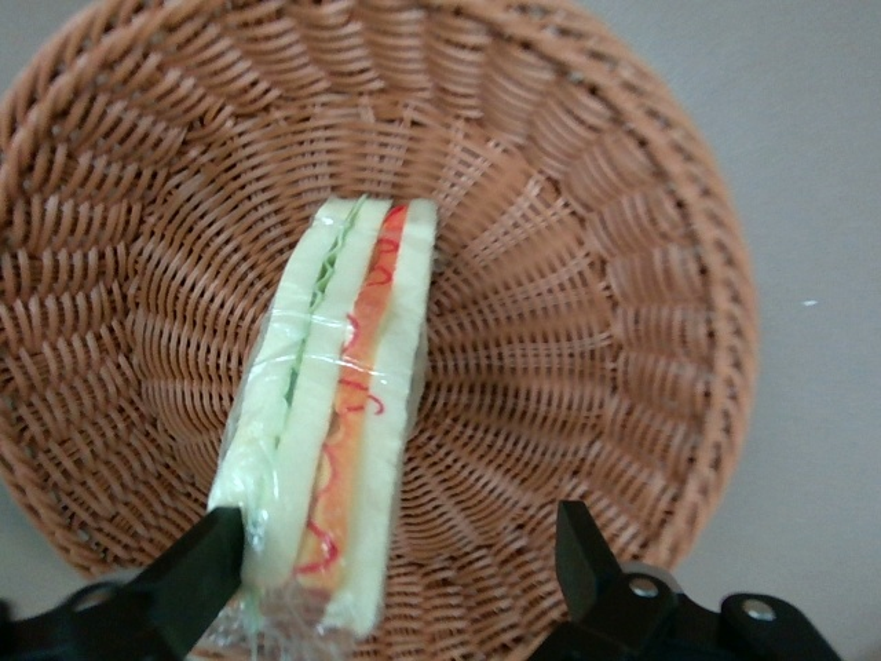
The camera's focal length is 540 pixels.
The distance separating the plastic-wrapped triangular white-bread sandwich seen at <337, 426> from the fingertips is 3.6 cm.
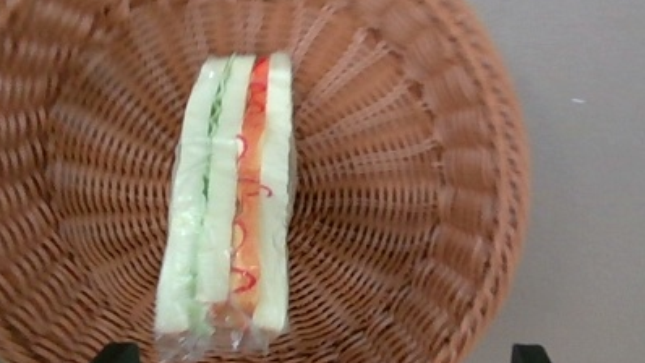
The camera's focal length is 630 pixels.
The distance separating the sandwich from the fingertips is 11.6 cm.
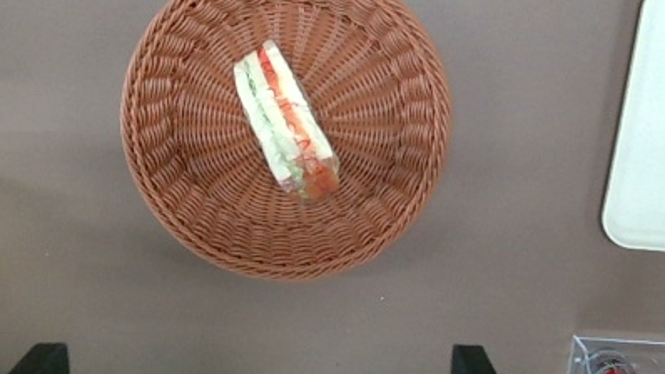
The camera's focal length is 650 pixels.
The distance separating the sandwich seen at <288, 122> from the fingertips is 37.4 cm.
